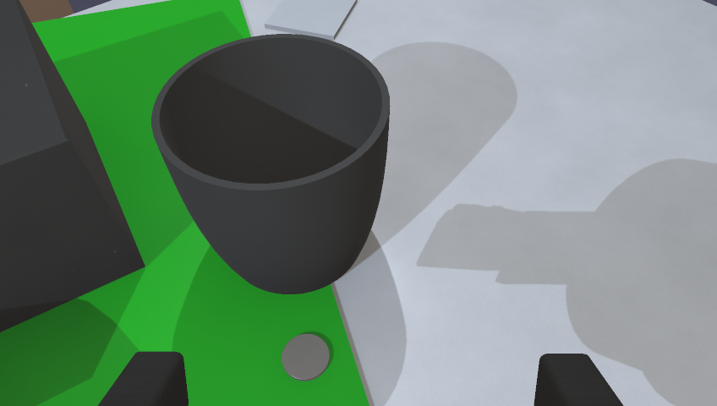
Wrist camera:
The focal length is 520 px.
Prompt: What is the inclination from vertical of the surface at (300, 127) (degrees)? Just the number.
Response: 8

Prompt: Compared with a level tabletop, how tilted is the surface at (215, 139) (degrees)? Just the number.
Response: 85

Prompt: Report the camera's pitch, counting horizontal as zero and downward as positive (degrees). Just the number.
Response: 51

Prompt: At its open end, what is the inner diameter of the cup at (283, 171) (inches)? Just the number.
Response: 3

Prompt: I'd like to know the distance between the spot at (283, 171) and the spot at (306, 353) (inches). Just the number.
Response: 4

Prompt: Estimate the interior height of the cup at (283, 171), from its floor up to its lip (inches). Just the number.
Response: 3

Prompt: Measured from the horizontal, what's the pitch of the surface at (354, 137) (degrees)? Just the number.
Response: 85

